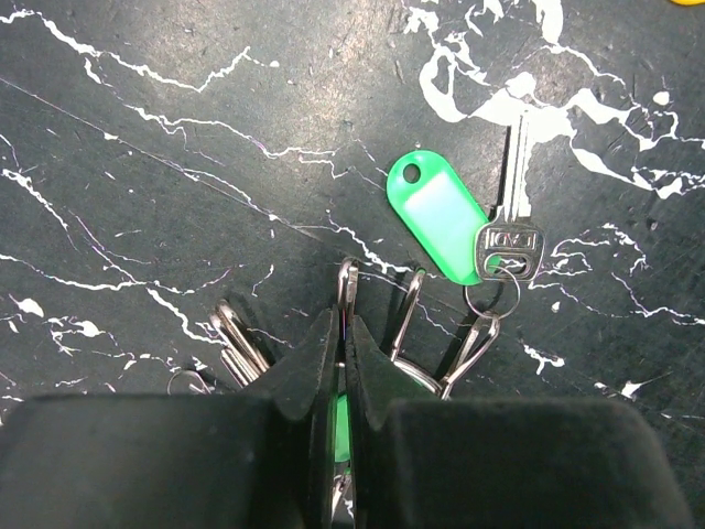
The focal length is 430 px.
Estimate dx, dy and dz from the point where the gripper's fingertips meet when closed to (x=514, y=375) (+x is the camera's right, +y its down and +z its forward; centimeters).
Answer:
(6.3, 2.0, 0.4)

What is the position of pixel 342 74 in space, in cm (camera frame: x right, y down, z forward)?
(-0.1, -6.0, 13.3)

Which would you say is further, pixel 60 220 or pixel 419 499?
pixel 60 220

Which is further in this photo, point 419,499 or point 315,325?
point 315,325

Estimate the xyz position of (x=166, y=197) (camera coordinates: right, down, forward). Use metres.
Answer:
(-0.059, -0.023, 0.144)

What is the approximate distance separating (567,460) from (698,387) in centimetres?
16.7

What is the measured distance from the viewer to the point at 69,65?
135 mm

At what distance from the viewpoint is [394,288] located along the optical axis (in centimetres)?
14.8

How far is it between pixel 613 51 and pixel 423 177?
6.8 centimetres

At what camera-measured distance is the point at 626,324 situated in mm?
148

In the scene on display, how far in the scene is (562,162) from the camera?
136 millimetres

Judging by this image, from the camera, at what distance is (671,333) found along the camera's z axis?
0.485 ft

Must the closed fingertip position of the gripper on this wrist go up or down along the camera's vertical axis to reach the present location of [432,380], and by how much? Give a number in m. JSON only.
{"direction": "down", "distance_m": 0.021}

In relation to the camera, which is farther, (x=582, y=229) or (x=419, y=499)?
(x=582, y=229)

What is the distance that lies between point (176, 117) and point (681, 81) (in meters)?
0.16

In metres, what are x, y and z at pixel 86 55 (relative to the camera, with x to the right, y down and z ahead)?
(-0.081, -0.067, 0.134)

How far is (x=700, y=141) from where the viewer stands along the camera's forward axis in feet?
0.44

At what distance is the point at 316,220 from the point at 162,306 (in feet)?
0.21

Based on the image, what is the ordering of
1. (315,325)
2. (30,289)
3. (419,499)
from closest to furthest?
(419,499) < (315,325) < (30,289)

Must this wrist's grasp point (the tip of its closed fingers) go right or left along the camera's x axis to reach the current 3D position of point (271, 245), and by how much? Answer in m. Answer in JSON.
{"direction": "left", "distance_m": 0.023}

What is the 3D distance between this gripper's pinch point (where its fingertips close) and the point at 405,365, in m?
0.03

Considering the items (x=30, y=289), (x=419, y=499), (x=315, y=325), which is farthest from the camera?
(x=30, y=289)

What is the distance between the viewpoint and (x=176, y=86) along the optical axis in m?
0.14

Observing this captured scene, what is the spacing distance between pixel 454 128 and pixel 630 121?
55 millimetres

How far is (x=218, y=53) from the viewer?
133 millimetres

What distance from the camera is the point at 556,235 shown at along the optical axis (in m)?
0.14

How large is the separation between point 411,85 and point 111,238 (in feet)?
0.37
